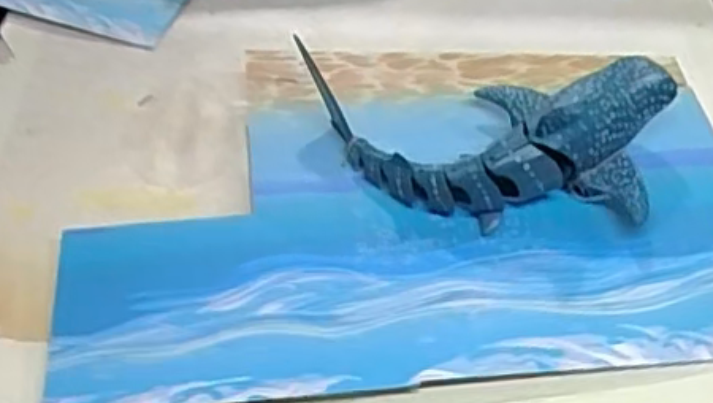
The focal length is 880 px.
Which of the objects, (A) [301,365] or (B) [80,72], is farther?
(B) [80,72]

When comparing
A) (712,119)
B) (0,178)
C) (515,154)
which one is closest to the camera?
(515,154)

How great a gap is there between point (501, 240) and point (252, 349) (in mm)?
176

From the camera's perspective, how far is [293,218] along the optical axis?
0.574m

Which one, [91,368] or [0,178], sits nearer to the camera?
[91,368]

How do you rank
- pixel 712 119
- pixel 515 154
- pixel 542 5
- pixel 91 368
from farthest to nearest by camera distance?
pixel 542 5
pixel 712 119
pixel 515 154
pixel 91 368

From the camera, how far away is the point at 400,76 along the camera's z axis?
665mm

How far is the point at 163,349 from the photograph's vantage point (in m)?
0.508

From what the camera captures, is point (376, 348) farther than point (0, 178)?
No

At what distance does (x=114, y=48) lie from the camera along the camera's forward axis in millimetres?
725

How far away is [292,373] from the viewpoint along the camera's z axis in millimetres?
497

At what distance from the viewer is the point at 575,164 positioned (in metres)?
0.579

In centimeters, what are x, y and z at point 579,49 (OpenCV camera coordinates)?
(18.0, -12.2, 71.0)

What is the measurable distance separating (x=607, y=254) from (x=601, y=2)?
1.010ft

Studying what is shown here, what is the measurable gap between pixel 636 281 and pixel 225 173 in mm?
285

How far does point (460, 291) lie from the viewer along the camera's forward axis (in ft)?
1.771

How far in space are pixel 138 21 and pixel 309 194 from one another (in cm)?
25.9

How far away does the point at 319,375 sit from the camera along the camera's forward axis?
49.6 cm

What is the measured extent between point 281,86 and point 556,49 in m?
0.237

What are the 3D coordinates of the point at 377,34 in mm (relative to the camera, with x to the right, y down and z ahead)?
(18, -141, 743)

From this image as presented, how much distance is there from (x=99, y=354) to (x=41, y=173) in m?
0.174

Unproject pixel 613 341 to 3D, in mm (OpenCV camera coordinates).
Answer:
(153, 83, 522)

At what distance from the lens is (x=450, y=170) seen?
56.6 centimetres
